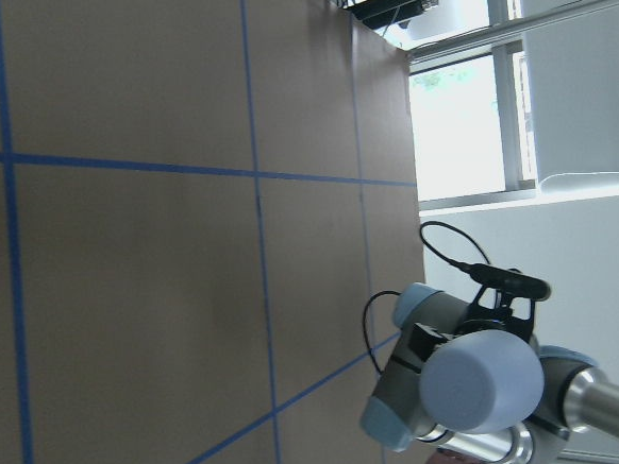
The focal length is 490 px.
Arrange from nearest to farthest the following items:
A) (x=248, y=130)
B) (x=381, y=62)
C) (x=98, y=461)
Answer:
(x=98, y=461)
(x=248, y=130)
(x=381, y=62)

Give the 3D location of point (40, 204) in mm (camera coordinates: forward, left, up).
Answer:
(500, 269, 28)

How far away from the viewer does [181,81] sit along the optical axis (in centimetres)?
66.3

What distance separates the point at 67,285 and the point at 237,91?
385 mm

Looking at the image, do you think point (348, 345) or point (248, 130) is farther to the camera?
point (348, 345)

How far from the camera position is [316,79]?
3.049 ft

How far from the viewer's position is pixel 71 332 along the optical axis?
1.677ft

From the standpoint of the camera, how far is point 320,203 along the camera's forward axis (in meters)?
0.900

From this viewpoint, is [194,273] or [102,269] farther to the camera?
[194,273]

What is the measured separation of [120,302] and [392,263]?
0.678 metres

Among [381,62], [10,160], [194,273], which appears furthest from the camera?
[381,62]

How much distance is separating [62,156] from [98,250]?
0.345ft

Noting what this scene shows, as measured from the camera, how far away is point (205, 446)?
63.3 centimetres

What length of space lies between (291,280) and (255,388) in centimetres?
17.9

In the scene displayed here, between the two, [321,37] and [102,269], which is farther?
[321,37]

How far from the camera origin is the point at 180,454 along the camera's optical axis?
60.0 cm

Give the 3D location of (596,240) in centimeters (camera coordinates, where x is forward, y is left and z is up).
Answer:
(171.9, -101.0, -3.0)

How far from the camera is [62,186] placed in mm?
519

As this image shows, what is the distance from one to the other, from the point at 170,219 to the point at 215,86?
21.6cm

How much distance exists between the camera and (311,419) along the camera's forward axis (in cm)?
81.1

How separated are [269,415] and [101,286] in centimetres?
32.8

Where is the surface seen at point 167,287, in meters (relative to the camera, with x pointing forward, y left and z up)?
(0.610, 0.174, -0.068)

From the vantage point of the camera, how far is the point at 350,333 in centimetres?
93.5
